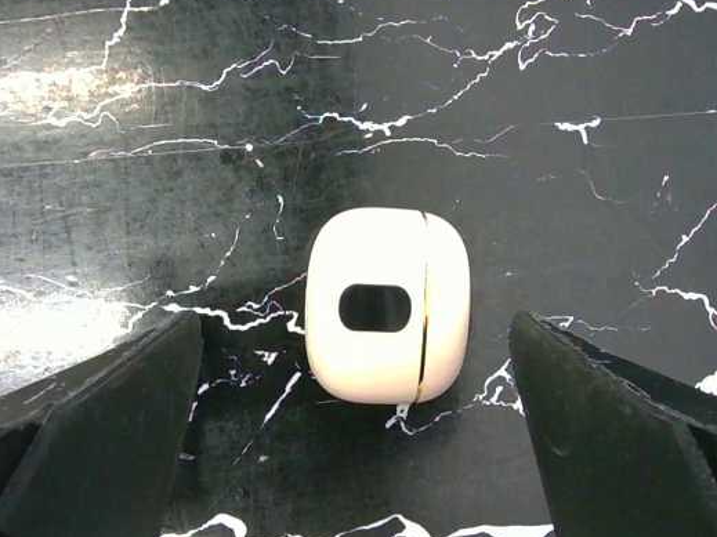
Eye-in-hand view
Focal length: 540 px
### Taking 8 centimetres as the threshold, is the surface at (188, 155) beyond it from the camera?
Yes

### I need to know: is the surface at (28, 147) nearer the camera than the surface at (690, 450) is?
No

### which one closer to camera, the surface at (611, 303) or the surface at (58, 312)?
Checking the surface at (611, 303) against the surface at (58, 312), the one with less depth is the surface at (58, 312).

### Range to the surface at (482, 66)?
The camera is separated from the surface at (482, 66) by 16.9 centimetres.

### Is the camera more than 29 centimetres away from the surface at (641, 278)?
No

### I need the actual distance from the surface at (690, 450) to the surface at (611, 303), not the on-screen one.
A string stretched from the surface at (690, 450) to the surface at (611, 303) would measure 11.9 centimetres.

